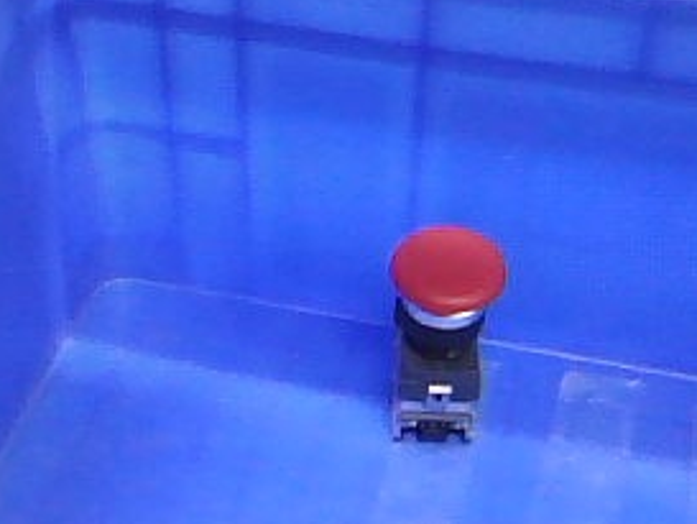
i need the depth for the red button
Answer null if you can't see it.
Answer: 16.6 inches
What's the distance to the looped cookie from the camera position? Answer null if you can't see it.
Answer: null
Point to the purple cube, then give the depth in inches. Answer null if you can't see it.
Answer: null
